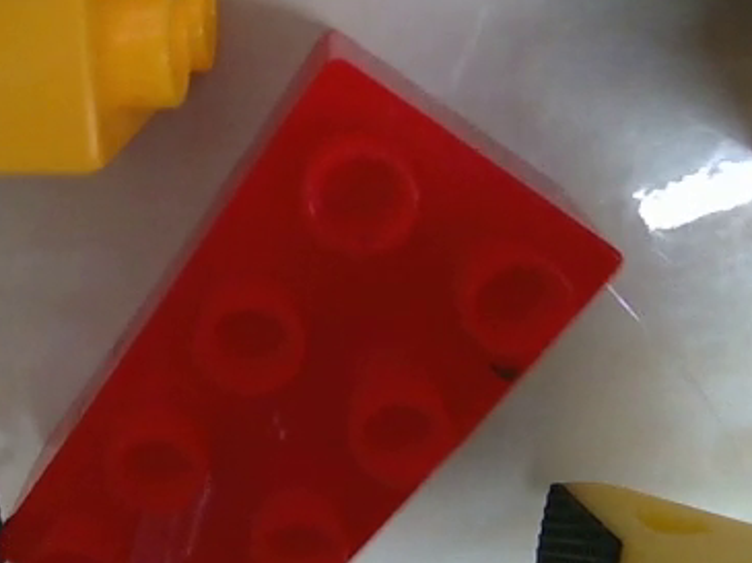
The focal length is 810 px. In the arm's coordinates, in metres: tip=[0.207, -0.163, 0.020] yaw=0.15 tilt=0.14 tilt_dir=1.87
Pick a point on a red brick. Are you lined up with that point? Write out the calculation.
Red brick: at (320, 382)
Where the gripper would land: (271, 519)
Offset right in the image ≈ 0.005 m
Offset up in the image ≈ 0.025 m
Image right, in the arm's axes = (cos(yaw), sin(yaw)) = (cos(0.15), sin(0.15)) = (0.989, 0.149)
Image up, in the arm's axes = (-sin(yaw), cos(yaw)) = (-0.149, 0.989)
Move = offset right · image right + offset up · image up = 0.005 · (0.989, 0.149) + 0.025 · (-0.149, 0.989) = (0.001, 0.025) m
Target = tip + move = (0.207, -0.163) + (0.001, 0.025) = (0.208, -0.138) m
Length of the move = √(0.001² + 0.025²) = 0.025 m
Lined up (within 0.02 m)? 0.025 ≥ 0.02, so no
